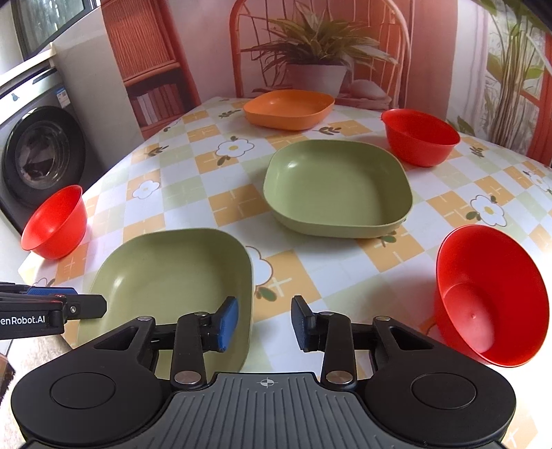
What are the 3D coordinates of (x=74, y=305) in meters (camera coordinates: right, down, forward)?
(-0.147, 0.049, 0.153)

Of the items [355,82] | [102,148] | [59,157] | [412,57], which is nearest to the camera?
[412,57]

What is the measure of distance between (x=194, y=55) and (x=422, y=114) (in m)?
0.555

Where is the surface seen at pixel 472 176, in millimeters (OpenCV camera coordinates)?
(305, -96, 279)

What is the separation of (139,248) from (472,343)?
289 mm

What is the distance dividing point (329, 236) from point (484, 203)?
0.232 m

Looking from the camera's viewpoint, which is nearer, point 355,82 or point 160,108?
point 355,82

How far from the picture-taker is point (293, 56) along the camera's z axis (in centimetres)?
49.5

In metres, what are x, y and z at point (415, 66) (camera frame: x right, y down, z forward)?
(0.346, -0.403, 0.415)

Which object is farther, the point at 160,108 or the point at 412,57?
the point at 160,108

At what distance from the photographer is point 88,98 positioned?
0.925 m

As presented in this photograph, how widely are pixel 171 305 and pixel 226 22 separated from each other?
616 mm

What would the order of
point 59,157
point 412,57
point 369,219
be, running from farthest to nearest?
1. point 59,157
2. point 412,57
3. point 369,219

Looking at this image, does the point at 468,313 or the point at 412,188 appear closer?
the point at 468,313

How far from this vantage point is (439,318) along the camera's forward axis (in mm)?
142

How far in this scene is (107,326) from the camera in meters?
0.165

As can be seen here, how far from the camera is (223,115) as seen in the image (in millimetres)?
486

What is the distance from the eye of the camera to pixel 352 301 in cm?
19.6

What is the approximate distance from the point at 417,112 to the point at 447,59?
282 millimetres

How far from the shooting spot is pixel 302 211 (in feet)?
0.875

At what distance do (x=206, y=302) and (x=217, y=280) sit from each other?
1.9 cm

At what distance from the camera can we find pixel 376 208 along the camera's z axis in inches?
10.11

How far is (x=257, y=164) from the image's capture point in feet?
1.111
